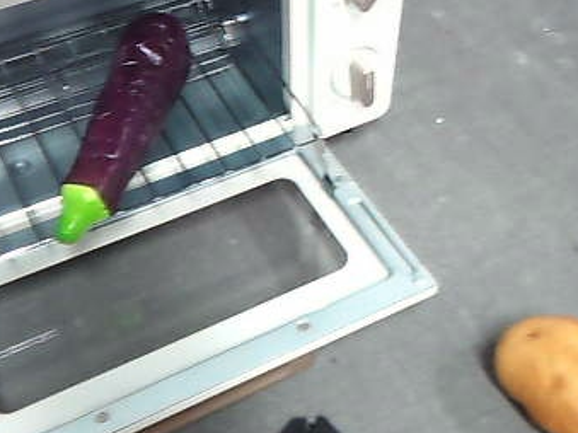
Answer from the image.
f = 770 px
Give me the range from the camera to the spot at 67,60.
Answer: 0.605 m.
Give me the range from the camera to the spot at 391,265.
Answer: 0.465 m.
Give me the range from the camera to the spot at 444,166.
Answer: 0.583 m.
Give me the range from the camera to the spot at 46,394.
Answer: 0.466 m.
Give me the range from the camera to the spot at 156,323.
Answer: 0.498 m.
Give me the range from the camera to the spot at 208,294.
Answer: 0.512 m.
